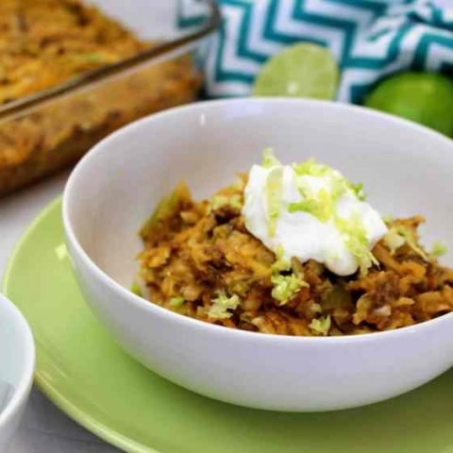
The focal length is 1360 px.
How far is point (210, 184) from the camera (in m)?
0.641
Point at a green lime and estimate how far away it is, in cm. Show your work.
Location: (299, 74)
Edge pixels: (255, 80), (337, 68)
Size in the image = sqrt((337 - 255)^2 + (80 - 68)^2) = 83 px
Actual size: about 4.6 cm
Depth = focal length * actual size / size in the image = 1360 * 4.6 / 83 = 75.4 cm
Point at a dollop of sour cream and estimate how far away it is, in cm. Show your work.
Location: (311, 214)
Edge pixels: (247, 182), (372, 246)
Size in the image = sqrt((372 - 247)^2 + (246 - 182)^2) = 140 px
Actual size: about 5.5 cm
Depth = focal length * actual size / size in the image = 1360 * 5.5 / 140 = 53.4 cm
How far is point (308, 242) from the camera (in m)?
0.525
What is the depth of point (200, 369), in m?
0.476
